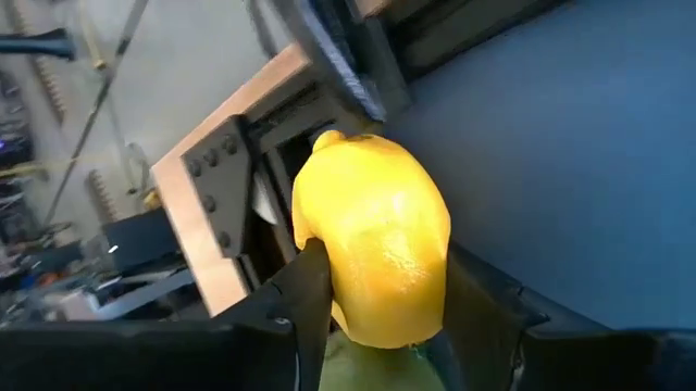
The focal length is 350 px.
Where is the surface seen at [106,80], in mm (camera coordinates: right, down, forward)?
(-1661, -801, 2362)

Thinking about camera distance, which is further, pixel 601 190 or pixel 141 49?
pixel 141 49

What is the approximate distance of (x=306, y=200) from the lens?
3.90 inches

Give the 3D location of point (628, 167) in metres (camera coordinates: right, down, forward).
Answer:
(0.065, -0.007, 0.081)

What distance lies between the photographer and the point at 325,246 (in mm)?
99

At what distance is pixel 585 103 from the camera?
8.3 cm

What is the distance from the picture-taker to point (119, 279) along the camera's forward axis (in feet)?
4.988

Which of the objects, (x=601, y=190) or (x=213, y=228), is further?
(x=213, y=228)

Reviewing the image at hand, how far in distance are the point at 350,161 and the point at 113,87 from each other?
9.229ft

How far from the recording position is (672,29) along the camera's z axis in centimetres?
7.1

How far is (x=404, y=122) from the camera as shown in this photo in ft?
0.371

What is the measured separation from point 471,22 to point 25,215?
4.926 m

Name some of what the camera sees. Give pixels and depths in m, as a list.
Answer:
- lemon (374, 255): 0.088 m

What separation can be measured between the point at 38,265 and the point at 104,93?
1905 millimetres

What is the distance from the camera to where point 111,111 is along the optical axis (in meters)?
2.446

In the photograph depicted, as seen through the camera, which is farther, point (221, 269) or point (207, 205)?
point (221, 269)

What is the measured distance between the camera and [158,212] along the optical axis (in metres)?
1.732

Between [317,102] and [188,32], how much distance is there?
1.776 m
